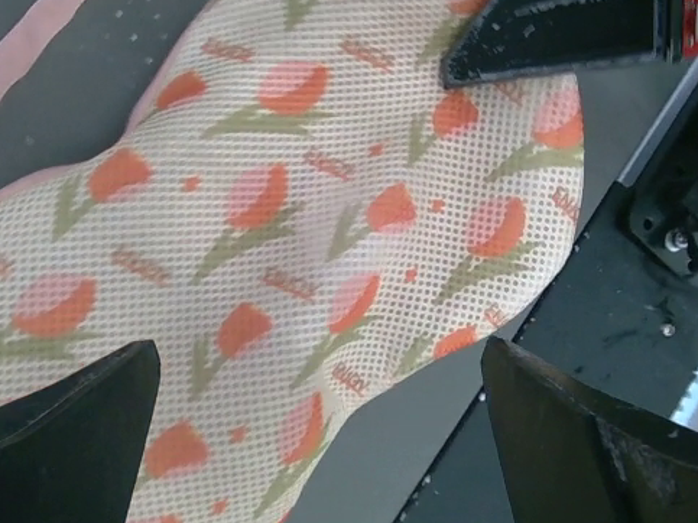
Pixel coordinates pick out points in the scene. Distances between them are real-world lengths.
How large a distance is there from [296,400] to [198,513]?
0.06 meters

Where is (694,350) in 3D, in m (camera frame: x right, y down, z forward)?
(0.211, 0.055, 0.355)

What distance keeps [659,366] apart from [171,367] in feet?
0.95

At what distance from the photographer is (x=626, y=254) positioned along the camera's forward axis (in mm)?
341

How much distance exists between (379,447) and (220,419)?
0.351 ft

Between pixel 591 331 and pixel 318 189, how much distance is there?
0.640ft

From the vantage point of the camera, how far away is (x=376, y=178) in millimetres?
236

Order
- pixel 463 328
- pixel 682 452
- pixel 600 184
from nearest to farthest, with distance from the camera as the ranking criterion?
pixel 682 452
pixel 463 328
pixel 600 184

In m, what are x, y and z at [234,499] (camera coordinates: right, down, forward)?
(-0.044, 0.092, 0.212)

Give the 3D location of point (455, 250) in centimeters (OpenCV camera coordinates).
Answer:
(4.4, -0.4, 23.9)

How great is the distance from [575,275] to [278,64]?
0.682 ft

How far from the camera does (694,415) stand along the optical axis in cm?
35.6

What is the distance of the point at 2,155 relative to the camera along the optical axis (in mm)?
235

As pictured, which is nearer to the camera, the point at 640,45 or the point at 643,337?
the point at 640,45

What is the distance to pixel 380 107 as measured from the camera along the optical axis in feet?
0.78

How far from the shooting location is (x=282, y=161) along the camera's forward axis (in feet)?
0.74

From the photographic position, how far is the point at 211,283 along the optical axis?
0.708 ft

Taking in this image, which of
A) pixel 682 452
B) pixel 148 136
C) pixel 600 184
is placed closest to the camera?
pixel 682 452

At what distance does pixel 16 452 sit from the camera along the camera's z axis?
78 millimetres

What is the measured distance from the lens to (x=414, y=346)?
23.5 centimetres

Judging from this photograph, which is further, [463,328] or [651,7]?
[463,328]

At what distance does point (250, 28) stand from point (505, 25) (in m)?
0.10

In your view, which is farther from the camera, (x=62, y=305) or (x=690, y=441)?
(x=62, y=305)
